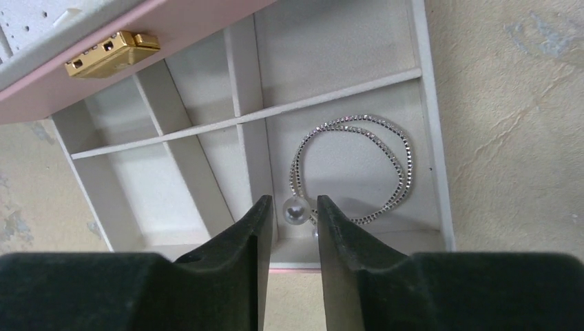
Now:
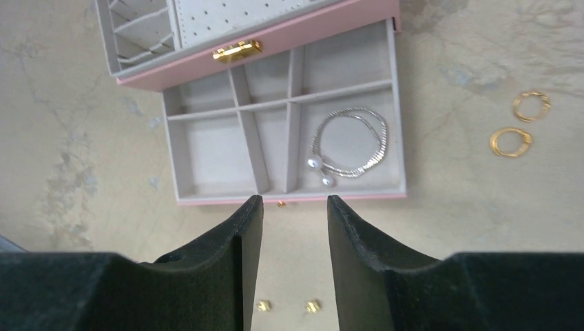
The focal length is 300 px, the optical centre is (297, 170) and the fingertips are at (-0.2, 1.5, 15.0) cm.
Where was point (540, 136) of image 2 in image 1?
out of view
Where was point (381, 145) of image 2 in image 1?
[403, 175]
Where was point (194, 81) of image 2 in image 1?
[92, 96]
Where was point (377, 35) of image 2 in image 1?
out of view
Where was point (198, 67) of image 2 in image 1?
[64, 84]
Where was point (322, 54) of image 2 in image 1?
[286, 25]
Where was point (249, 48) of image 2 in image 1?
[125, 50]
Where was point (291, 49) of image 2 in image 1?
[224, 30]
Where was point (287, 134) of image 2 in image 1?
[245, 170]
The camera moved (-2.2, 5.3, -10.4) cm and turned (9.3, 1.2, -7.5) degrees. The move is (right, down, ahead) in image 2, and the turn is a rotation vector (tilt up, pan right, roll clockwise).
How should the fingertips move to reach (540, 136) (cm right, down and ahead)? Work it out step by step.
In image 1: out of view, so can't triangulate
Depth by eye ≈ 21.6 cm
Right of the camera ≈ 17.7 cm
Down from the camera ≈ -2.5 cm
From the fingertips = (right, down, depth) - fingertips = (17.7, -2.5, 21.6) - (-0.2, 1.5, 15.0) = (17.9, -4.0, 6.6) cm
Between the fingers? no
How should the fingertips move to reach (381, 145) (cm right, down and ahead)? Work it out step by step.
In image 1: (403, 175)
Lens distortion: small
Corrected for the turn = (403, 175) rotated by (-9.3, -1.2, 7.5) degrees = (393, 238)
Shift in y = 238 - 145 = 93 px
Pixels from centre = 238 - 170 = 68 px
Depth = (focal length × move down - pixels from centre × move ahead) / shift = (300 × 5.3 - 68 × (-10.4)) / 93 = (1590 - (-707.2)) / 93 = 2297.2 / 93 = 24.7 cm
Right of the camera = (x - centre x) × depth / focal length = (381 - 297) × 24.7 / 300 = 6.9 cm
Down from the camera = (y - centre y) × depth / focal length = (145 - 170) × 24.7 / 300 = -2.1 cm
From the fingertips = (right, down, depth) - fingertips = (6.9, -2.1, 24.7) - (-0.2, 1.5, 15.0) = (7.1, -3.6, 9.7) cm
Between the fingers? no
